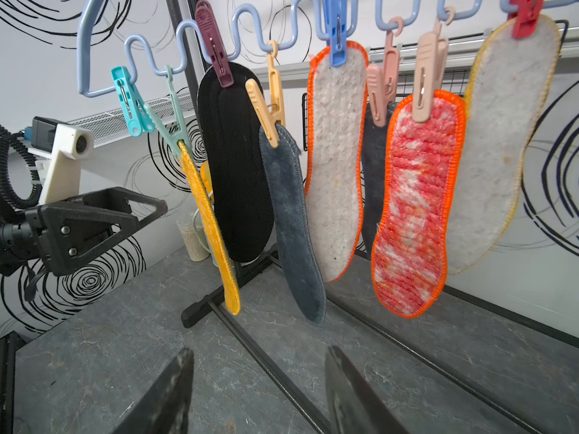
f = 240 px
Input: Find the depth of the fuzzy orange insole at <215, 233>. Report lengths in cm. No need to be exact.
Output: 22 cm.
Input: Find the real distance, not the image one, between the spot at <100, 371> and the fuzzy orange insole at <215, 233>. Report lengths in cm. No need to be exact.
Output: Roughly 46 cm.
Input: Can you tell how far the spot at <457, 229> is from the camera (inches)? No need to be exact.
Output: The camera is 11 in from the spot at <457, 229>.
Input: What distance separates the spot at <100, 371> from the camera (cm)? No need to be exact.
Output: Somewhere near 43 cm.
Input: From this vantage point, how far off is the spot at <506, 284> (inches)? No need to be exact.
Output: It's about 20 in away.
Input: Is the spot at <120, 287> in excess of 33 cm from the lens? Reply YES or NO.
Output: YES
